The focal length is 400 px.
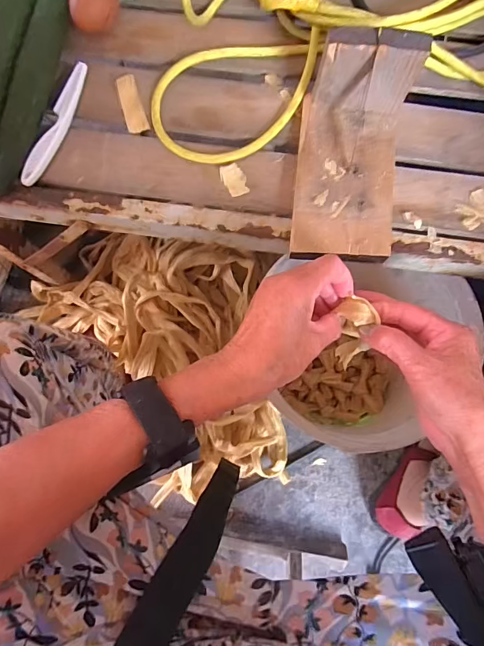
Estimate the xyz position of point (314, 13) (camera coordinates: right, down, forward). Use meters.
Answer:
(0.068, -0.291, 0.376)

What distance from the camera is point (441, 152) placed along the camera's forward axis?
38.0cm

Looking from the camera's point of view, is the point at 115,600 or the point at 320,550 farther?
the point at 320,550

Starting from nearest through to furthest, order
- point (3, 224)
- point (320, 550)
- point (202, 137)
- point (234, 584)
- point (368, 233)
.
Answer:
point (234, 584), point (368, 233), point (202, 137), point (3, 224), point (320, 550)

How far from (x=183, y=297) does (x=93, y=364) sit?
22.0cm

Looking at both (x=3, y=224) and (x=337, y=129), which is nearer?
(x=337, y=129)

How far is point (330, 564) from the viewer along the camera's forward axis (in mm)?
619

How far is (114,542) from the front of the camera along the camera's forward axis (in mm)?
290

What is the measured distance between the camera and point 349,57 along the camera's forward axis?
311 millimetres

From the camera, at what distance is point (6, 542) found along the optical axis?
8.26 inches

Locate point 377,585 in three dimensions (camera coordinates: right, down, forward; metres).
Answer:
(0.102, 0.197, 0.300)

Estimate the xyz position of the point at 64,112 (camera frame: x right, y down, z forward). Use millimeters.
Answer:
(-173, -205, 389)

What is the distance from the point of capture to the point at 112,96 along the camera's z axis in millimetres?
396

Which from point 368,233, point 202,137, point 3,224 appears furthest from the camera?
point 3,224

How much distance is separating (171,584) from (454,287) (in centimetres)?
43.1

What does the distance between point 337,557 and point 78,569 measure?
1.555 feet

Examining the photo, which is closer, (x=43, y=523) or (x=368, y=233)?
(x=43, y=523)

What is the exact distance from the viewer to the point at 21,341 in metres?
0.286

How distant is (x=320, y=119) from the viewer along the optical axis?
36.5 centimetres

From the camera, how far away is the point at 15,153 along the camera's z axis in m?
0.370

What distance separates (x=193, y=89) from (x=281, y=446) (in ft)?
1.718

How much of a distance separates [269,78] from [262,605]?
462mm

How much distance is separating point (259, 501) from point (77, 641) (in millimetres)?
426
